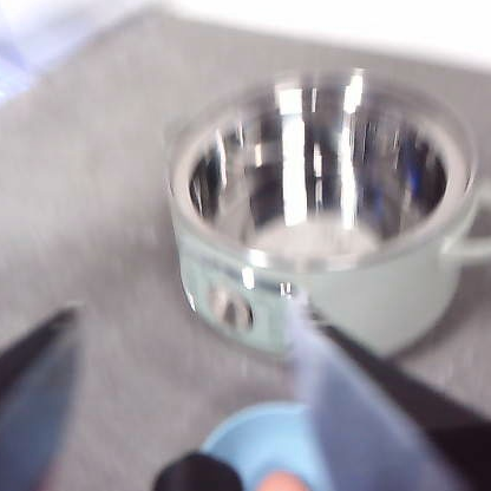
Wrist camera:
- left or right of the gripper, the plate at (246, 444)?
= right
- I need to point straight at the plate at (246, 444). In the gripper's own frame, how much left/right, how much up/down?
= Right 3.9 cm, then down 21.1 cm.
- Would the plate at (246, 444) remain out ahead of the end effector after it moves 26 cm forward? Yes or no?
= No.
